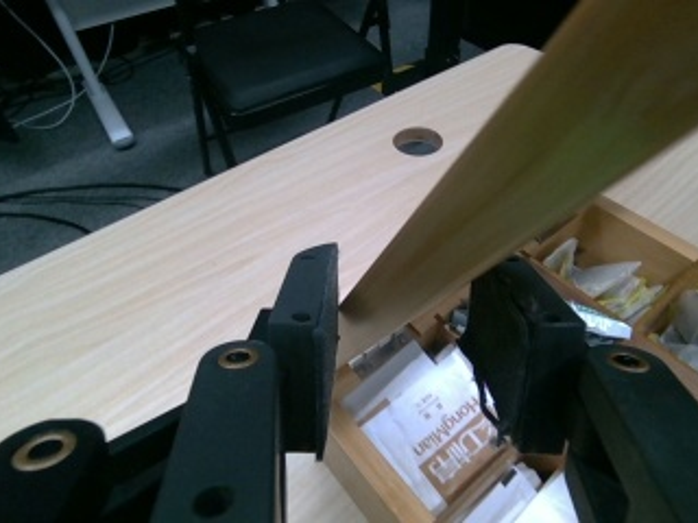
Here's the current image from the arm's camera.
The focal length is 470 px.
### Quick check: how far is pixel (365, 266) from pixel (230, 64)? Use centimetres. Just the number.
84.3

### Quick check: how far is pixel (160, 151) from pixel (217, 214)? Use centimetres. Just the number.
129.2

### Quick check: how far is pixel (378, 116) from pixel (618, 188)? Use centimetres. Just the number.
24.7

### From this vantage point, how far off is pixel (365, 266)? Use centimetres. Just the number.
36.8

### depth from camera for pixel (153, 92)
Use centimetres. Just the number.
182.7

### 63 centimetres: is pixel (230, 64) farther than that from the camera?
Yes.

